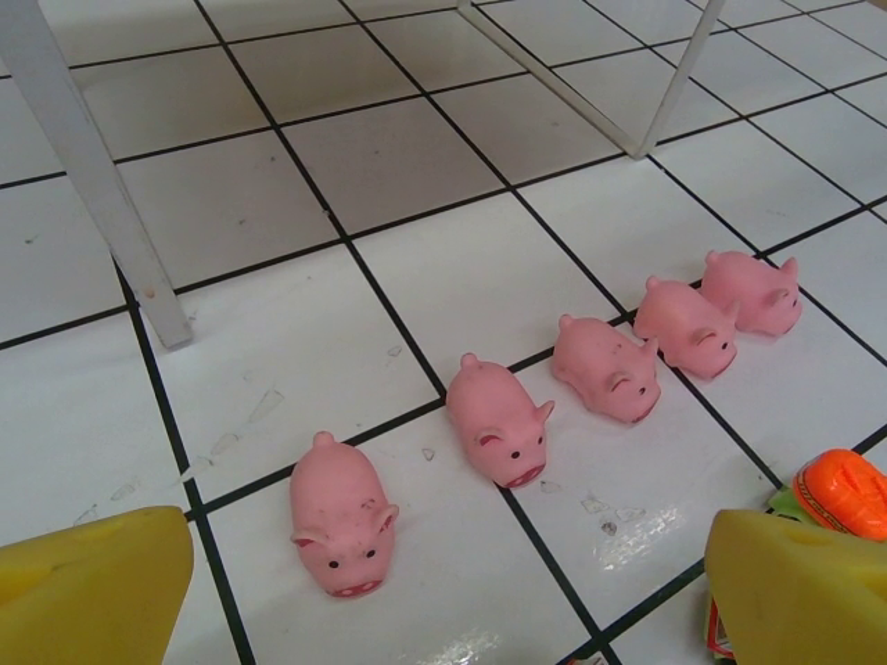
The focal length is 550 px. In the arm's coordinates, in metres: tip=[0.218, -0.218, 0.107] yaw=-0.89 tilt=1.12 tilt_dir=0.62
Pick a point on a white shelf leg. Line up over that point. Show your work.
White shelf leg: pixel (99, 182)
Where the gripper would land: (406, 634)
Offset right in the picture ≈ -0.100 m
Offset up in the picture ≈ 0.103 m
Picture right, in the arm's axes = (cos(yaw), sin(yaw)) = (cos(-0.89), sin(-0.89)) = (0.629, -0.777)
Picture up, in the arm's axes = (-sin(yaw), cos(yaw)) = (0.777, 0.629)
Move = offset right × picture right + offset up × picture up = -0.100 × (0.629, -0.777) + 0.103 × (0.777, 0.629) = (0.017, 0.142) m
Target = tip + move = (0.218, -0.218) + (0.017, 0.142) = (0.235, -0.076) m
Distance to move = √(0.017² + 0.142²) = 0.143 m
Already lined up (within 0.02 m)? 0.143 ≥ 0.02, so no
